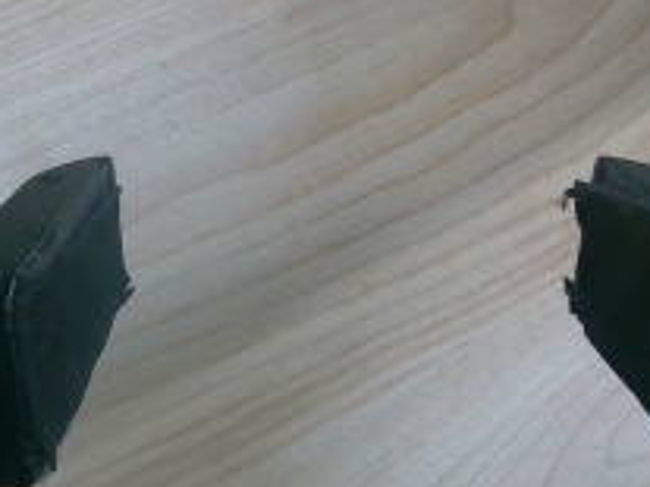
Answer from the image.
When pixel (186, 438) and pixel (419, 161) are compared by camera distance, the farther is pixel (419, 161).
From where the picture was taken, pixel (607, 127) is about 20.5 cm away.
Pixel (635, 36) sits 21.6 cm from the camera.
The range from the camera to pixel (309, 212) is 18.1 cm.
